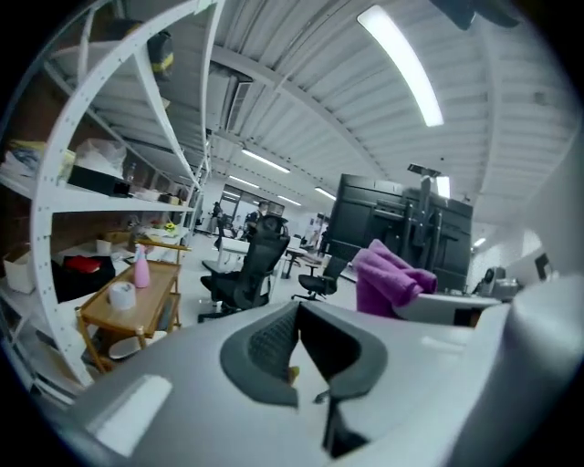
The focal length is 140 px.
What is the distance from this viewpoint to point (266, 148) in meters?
2.991

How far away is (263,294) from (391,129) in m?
2.629

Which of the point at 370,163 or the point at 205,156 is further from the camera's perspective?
the point at 370,163

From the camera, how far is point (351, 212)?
0.995 meters

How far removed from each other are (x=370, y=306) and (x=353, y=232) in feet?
3.004

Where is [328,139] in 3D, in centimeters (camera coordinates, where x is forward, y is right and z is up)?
(217.9, 62.9, 169.8)

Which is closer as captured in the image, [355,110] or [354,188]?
[354,188]

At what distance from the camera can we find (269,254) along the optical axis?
102.8cm

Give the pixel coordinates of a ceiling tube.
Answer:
(401, 65)

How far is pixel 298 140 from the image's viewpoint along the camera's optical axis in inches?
97.16

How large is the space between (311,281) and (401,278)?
197.2cm

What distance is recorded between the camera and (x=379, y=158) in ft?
7.194

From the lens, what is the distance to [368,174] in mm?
2891

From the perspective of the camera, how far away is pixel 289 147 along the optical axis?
2769 millimetres

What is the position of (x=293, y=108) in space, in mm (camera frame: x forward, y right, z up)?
(1661, 1, 1884)

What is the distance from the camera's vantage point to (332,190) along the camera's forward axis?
4165mm

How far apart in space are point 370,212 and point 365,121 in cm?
163.1

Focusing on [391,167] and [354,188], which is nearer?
[354,188]
